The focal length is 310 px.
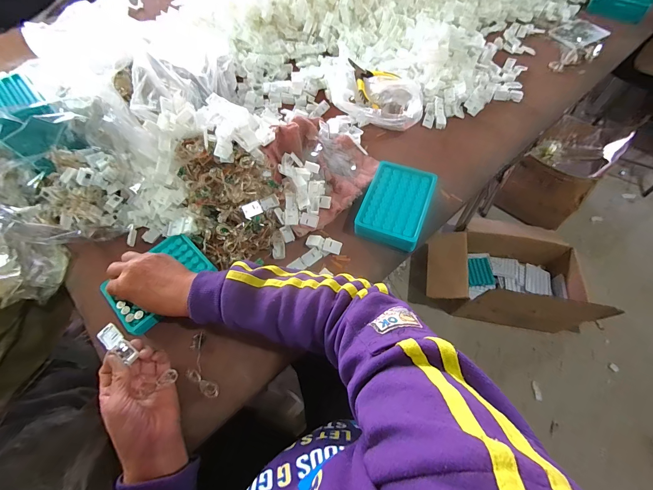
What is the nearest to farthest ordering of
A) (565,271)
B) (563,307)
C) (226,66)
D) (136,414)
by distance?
1. (136,414)
2. (226,66)
3. (563,307)
4. (565,271)

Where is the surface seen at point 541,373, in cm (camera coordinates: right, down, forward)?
(74.5, 44.6, 105.6)

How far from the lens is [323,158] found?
0.541 metres

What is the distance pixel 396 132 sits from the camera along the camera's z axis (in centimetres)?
61.6

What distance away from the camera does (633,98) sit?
145.6cm

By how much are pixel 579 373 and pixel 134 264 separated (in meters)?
1.351

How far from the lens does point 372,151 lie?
1.946ft

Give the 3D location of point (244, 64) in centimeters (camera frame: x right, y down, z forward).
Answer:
(-18.7, -41.3, 69.9)

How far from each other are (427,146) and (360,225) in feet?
0.829

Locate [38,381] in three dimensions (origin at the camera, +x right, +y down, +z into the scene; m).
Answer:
(-0.669, 0.317, 0.708)

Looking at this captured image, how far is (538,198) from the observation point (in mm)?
1185

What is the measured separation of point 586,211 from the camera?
1.393 meters

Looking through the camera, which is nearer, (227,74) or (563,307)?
(227,74)

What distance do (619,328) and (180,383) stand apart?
4.843 feet

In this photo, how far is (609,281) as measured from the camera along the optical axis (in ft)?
4.008

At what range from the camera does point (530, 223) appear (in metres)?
1.240

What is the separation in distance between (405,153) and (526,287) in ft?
2.848

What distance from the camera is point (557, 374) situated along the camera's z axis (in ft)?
3.453

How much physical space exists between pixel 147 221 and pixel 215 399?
304mm

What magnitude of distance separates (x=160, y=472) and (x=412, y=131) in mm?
649

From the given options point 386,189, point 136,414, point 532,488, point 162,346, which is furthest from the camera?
point 386,189

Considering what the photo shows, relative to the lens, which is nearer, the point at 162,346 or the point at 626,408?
the point at 162,346

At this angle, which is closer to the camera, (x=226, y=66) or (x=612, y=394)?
(x=226, y=66)
